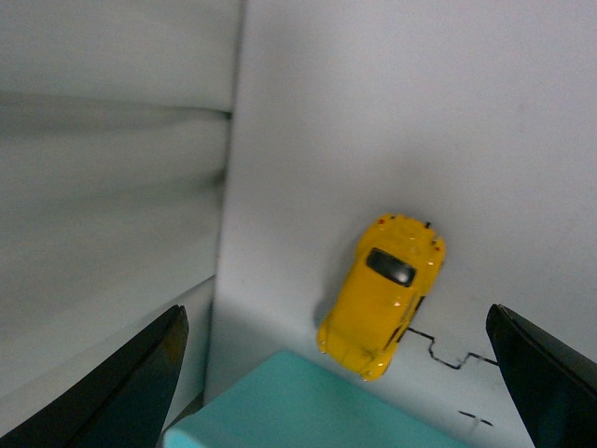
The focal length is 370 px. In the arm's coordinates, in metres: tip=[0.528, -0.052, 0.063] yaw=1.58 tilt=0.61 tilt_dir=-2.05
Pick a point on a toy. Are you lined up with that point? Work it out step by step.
Toy: pixel (382, 292)
Spot straight below the gripper: (429, 224)
Error right in the image ~ -0.012 m
Error up in the image ~ -0.032 m
Image right, in the arm's axes = (cos(yaw), sin(yaw)) = (cos(1.58), sin(1.58)) = (-0.009, 1.000)
Image up, in the arm's axes = (-sin(yaw), cos(yaw)) = (-1.000, -0.009)
Move = error right * image right + error up * image up = -0.012 * (-0.009, 1.000) + (-0.032) * (-1.000, -0.009) = (0.032, -0.012) m
Goal = tip + move = (0.528, -0.052) + (0.032, -0.012) = (0.560, -0.064) m
Length of the move = sqrt(0.032**2 + (-0.012)**2) = 0.034 m
Lined up (within 0.02 m)? 0.034 >= 0.02, so no
